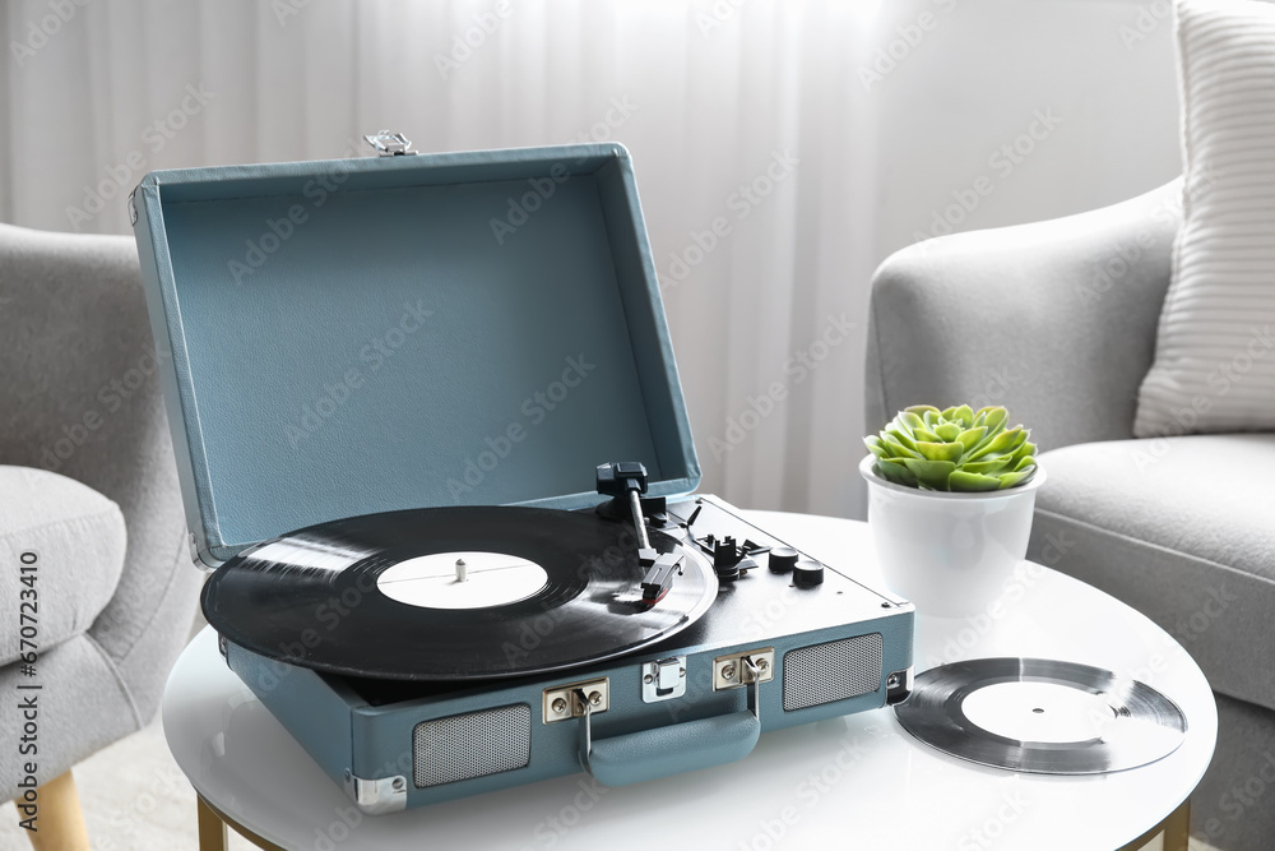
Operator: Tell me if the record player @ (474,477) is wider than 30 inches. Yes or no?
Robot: No
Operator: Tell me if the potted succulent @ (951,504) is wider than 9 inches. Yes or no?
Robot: No
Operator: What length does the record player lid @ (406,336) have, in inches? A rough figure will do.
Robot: 13 inches end to end.
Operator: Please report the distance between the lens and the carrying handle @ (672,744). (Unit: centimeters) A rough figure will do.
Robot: Close to 93 centimeters.
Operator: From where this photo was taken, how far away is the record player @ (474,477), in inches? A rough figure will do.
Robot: That's 49 inches.
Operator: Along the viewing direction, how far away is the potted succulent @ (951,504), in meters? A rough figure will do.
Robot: 1.10 meters or so.
